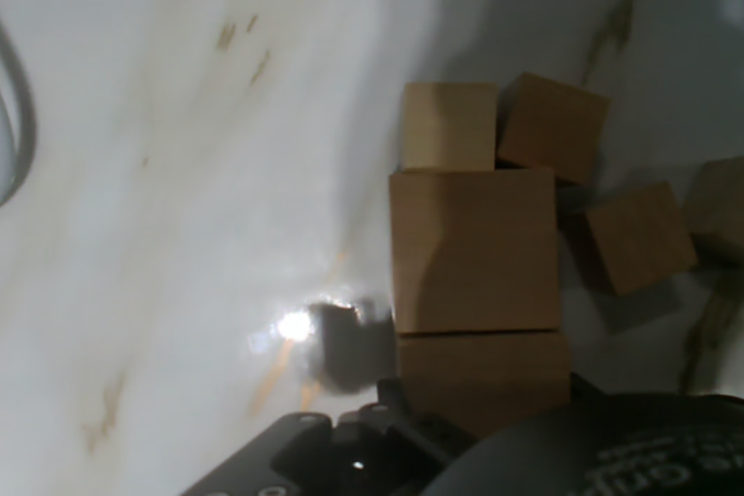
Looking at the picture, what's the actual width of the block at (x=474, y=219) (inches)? 1.9 inches.
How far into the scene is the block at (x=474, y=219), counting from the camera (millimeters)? 191 millimeters.
